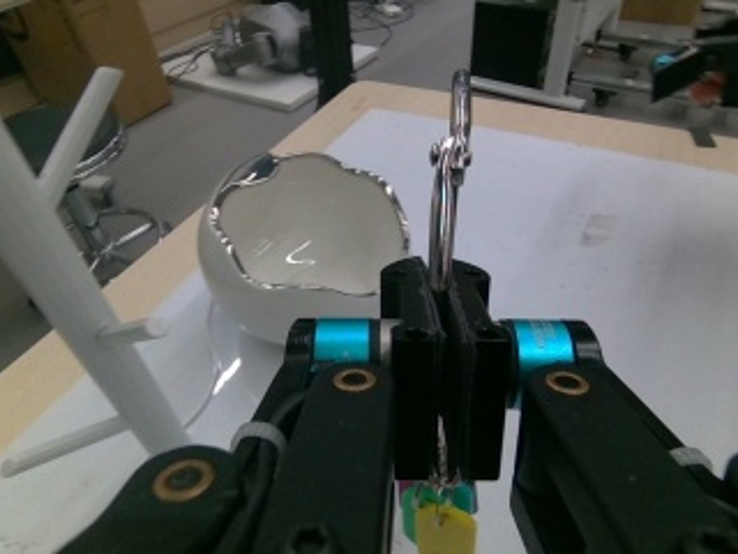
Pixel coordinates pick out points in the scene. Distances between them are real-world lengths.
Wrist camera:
[request] From pixel (547, 100), how far is pixel (54, 169)? Write numbers in words.
[reply] Two hundred nine centimetres.
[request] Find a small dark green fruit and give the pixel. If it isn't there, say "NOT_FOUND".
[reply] NOT_FOUND
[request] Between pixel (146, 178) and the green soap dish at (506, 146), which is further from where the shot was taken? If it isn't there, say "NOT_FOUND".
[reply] NOT_FOUND
